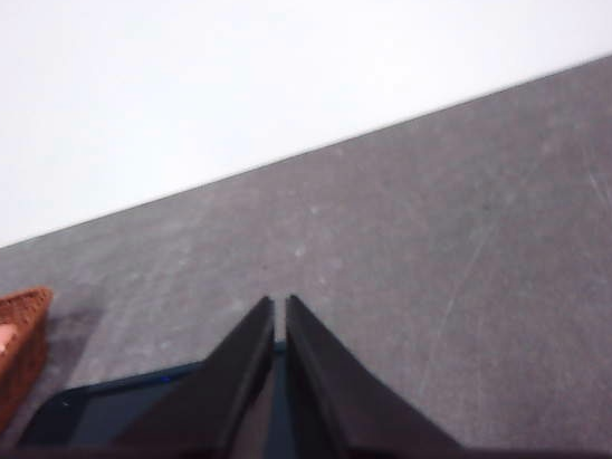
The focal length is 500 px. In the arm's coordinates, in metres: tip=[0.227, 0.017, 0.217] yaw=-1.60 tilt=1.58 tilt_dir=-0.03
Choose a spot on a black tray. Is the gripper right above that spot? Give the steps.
Black tray: at (113, 414)
Spot straight below the gripper: below the image
Offset right in the image ~ -0.209 m
Offset up in the image ~ 0.208 m
Image right, in the arm's axes = (cos(yaw), sin(yaw)) = (cos(-1.60), sin(-1.60)) = (-0.029, -1.000)
Image up, in the arm's axes = (-sin(yaw), cos(yaw)) = (1.000, -0.029)
Move = offset right * image right + offset up * image up = -0.209 * (-0.029, -1.000) + 0.208 * (1.000, -0.029) = (0.214, 0.203) m
Goal = tip + move = (0.227, 0.017) + (0.214, 0.203) = (0.441, 0.220) m
Length of the move = sqrt(0.214**2 + 0.203**2) = 0.295 m
Lined up (within 0.02 m)? 0.295 >= 0.02, so no
